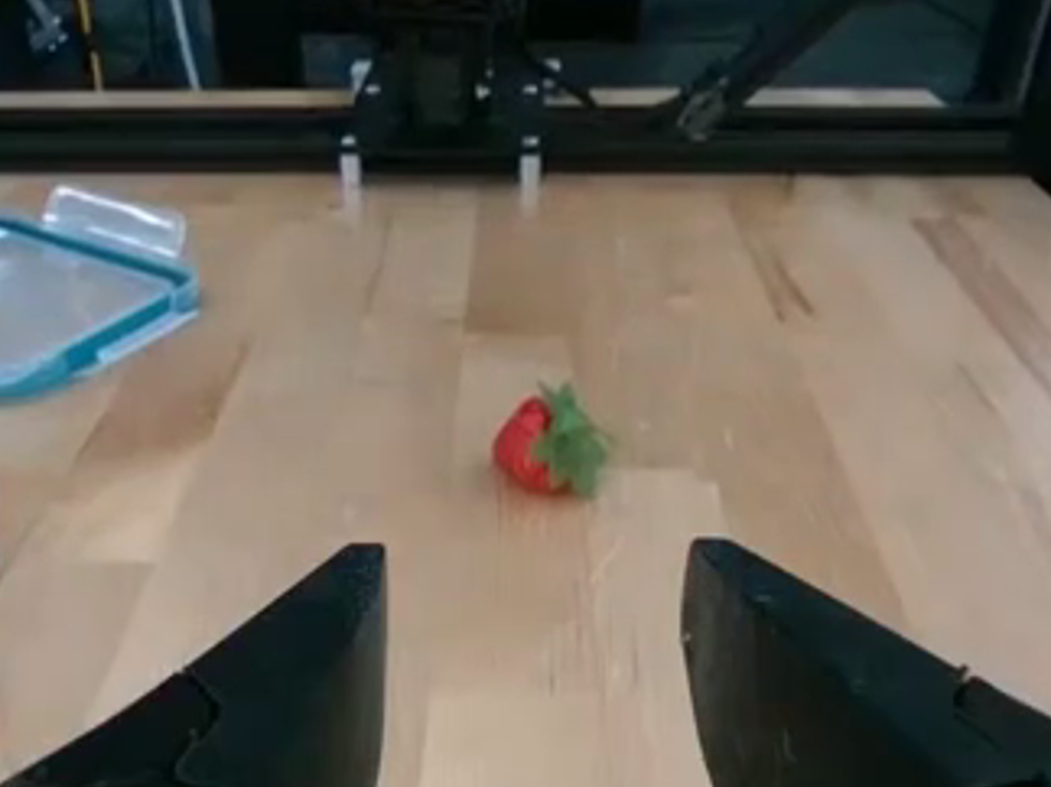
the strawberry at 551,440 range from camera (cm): 36
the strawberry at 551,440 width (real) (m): 0.04
